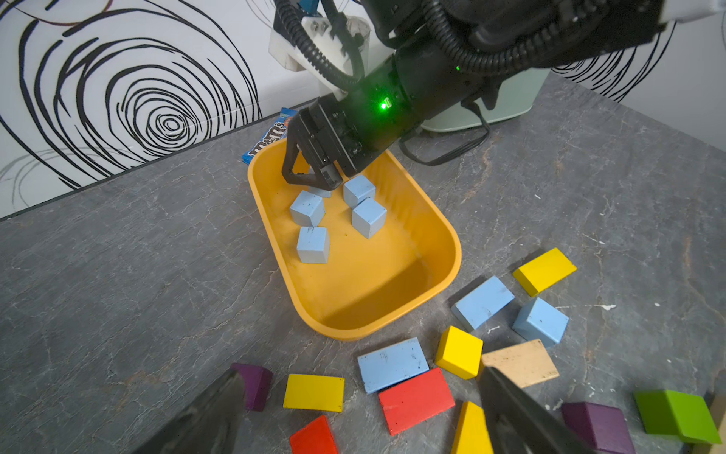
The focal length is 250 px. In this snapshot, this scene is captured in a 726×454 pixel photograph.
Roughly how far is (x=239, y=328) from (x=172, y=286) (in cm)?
9.6

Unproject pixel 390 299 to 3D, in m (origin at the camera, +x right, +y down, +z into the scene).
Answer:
(0.032, 0.071, 0.276)

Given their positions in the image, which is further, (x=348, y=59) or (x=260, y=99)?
(x=260, y=99)

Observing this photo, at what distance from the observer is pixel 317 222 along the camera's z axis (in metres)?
0.32

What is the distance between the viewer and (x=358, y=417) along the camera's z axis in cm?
22.1

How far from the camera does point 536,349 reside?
0.738 ft

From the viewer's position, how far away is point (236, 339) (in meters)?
0.26

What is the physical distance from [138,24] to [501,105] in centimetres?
52.5

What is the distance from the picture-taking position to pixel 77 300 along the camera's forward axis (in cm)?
27.4

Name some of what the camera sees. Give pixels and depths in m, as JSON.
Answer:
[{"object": "yellow tray", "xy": [353, 333], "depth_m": 0.195}]

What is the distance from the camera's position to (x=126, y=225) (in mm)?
328

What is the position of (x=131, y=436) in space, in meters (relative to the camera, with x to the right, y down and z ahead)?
(-0.193, 0.163, 0.213)

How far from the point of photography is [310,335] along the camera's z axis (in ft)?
0.85

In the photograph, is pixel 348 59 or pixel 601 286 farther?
pixel 601 286

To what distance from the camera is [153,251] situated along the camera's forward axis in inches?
12.11

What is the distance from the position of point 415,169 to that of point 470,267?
16.3cm

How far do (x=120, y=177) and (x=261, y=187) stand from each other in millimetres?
237

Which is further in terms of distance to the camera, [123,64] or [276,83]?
[276,83]
